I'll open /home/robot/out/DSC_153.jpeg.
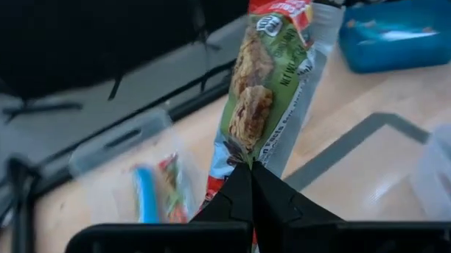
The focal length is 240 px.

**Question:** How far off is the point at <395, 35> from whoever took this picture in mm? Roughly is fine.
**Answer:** 399 mm

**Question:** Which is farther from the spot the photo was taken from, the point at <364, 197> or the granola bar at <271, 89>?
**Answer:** the point at <364, 197>

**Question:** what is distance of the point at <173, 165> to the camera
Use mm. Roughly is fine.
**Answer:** 373 mm

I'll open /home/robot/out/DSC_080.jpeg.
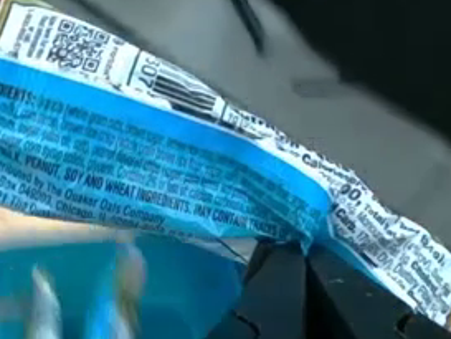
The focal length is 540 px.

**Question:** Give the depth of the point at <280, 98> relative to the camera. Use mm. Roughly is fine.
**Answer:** 2134 mm

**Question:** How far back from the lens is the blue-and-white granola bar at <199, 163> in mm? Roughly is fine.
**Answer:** 103 mm

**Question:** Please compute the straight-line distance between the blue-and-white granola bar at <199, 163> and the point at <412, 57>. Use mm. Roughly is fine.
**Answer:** 2164 mm

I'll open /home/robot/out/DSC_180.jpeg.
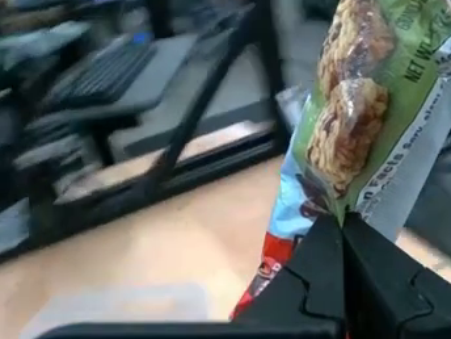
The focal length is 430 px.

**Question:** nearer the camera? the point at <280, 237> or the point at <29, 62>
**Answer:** the point at <280, 237>

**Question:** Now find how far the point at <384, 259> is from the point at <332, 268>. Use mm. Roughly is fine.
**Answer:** 11 mm

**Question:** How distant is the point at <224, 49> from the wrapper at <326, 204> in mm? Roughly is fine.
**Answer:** 583 mm

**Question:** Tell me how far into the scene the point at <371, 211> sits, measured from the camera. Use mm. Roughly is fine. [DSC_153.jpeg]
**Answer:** 283 mm

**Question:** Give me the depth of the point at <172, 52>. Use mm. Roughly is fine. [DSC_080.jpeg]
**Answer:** 2261 mm

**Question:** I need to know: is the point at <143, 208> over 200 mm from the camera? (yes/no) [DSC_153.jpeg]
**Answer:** yes

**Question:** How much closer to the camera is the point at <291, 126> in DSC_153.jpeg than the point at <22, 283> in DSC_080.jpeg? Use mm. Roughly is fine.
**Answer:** 148 mm

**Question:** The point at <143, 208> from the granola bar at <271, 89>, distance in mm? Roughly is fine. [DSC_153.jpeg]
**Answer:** 261 mm

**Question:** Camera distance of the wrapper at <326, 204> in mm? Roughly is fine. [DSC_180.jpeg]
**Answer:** 105 mm

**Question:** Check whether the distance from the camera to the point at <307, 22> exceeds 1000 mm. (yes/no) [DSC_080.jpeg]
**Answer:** yes

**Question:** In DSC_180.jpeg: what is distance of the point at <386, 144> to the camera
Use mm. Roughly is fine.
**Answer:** 99 mm

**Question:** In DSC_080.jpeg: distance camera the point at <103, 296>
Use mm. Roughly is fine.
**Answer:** 252 mm

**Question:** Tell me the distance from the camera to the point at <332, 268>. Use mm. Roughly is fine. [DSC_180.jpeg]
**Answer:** 74 mm

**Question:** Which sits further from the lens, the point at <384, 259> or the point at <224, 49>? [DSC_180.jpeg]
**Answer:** the point at <224, 49>

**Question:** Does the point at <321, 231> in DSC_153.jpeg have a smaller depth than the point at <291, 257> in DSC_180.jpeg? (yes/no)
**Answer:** yes

